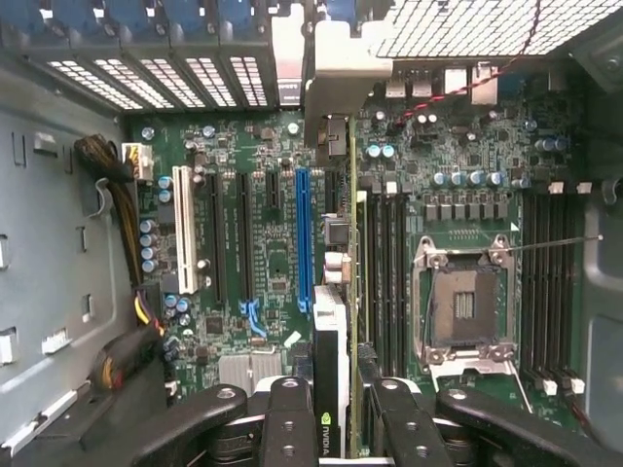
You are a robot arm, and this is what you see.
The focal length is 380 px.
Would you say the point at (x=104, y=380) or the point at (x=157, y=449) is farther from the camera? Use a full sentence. From the camera's viewpoint, the farther of the point at (x=104, y=380) and the point at (x=157, y=449) is the point at (x=104, y=380).
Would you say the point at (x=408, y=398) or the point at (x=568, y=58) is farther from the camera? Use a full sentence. From the camera's viewpoint, the farther of the point at (x=408, y=398) and the point at (x=568, y=58) is the point at (x=568, y=58).
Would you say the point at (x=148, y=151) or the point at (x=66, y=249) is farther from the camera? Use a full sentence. From the camera's viewpoint, the farther of the point at (x=148, y=151) and the point at (x=66, y=249) is the point at (x=148, y=151).
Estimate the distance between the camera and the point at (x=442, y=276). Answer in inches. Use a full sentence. The camera is separated from the point at (x=442, y=276) by 10.9 in.
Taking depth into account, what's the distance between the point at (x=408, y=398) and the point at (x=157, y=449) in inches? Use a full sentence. The distance from the point at (x=408, y=398) to the point at (x=157, y=449) is 2.4 in.
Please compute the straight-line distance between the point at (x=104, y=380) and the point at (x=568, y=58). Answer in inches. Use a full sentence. Taking depth into account, the point at (x=104, y=380) and the point at (x=568, y=58) are 13.1 in apart.
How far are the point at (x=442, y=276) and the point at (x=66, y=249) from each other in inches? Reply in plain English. Straight-line distance, the point at (x=442, y=276) to the point at (x=66, y=249): 9.3 in.
